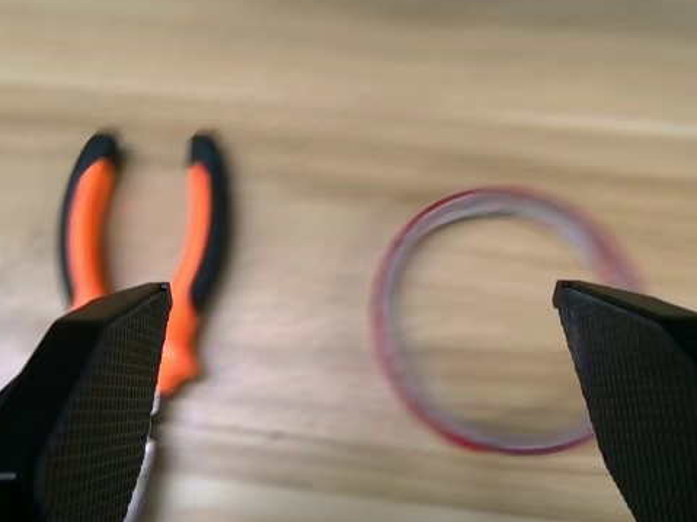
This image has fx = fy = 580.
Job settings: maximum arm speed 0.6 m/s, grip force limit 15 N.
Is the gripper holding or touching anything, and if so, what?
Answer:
The gripper is open and does not appear to be holding anything.
How distant is pixel (642, 460) from the pliers at pixel (200, 233)? I need it in mm. No need to be exact. Format: JSON
Answer:
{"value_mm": 145}
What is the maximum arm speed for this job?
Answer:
0.6 m/s
What is the distance between the camera and the thin red tape at pixel (393, 336)? I need it in mm. No need to be exact. Format: JSON
Answer:
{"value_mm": 190}
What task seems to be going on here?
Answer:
The gripper seems to be above the surface, perhaps about to pick up one of the items, but the exact task isn't clear.
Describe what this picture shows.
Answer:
A blurry view of a wooden surface with orange-and-black-handled pliers on the left and a thin red and whitish ring, possibly a roll of tape, on the right, with two black gripper fingers at the lower edges.
Tell me how far into the scene pixel (642, 460) sits, measured from the camera. I need it in mm. No need to be exact. Format: JSON
Answer:
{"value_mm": 81}
